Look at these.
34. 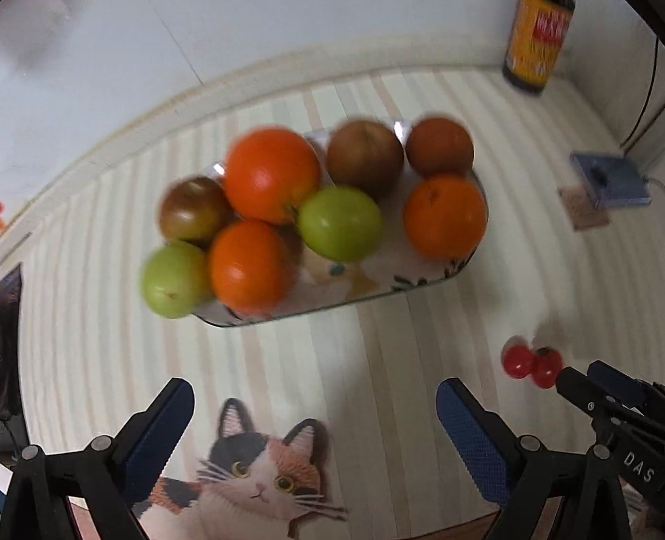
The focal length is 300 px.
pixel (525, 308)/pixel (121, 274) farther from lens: pixel (121, 274)
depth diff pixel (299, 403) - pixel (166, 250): 33 millimeters
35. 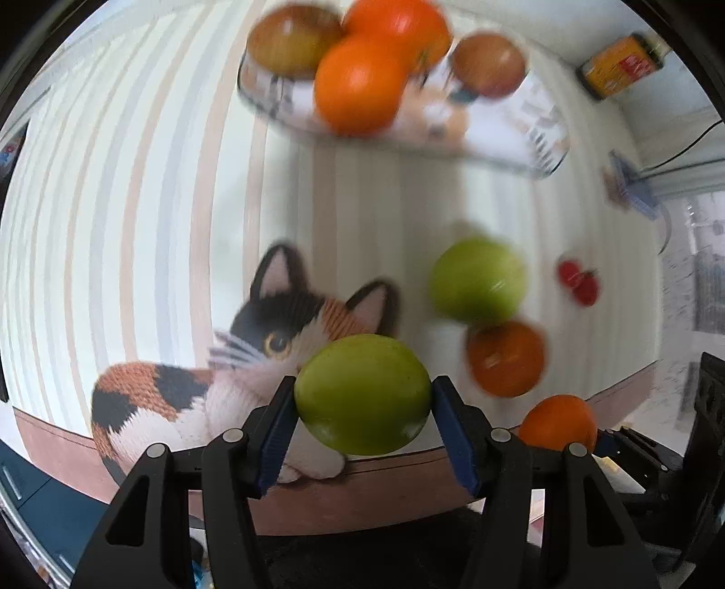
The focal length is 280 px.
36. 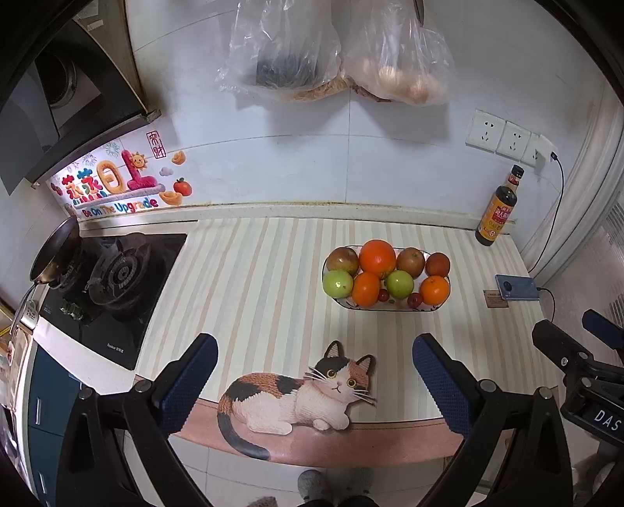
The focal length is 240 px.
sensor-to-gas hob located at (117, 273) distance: 513 millimeters
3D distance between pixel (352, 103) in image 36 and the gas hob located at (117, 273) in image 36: 730 millimeters
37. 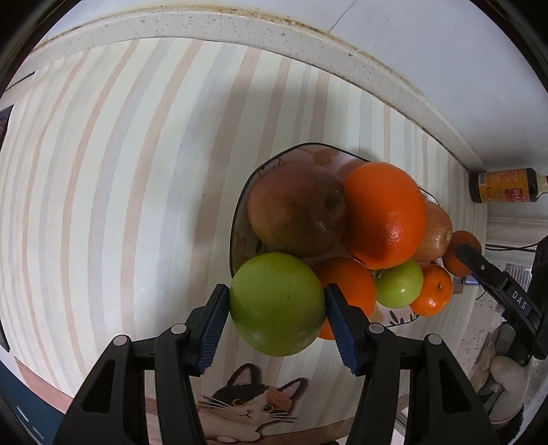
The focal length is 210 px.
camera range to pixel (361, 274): 132 millimeters
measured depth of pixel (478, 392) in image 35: 191 millimeters
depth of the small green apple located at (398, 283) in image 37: 147 millimeters
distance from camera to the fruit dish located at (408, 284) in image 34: 201 millimeters
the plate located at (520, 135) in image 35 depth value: 182 millimeters
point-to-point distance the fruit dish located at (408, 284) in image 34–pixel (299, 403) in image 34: 121 millimeters
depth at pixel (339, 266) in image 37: 135 millimeters
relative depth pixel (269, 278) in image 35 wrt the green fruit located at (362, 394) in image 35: 64 millimeters
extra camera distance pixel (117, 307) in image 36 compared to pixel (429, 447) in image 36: 173 millimeters
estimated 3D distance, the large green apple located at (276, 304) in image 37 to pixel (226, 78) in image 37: 195 millimeters
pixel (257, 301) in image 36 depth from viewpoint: 481 millimeters
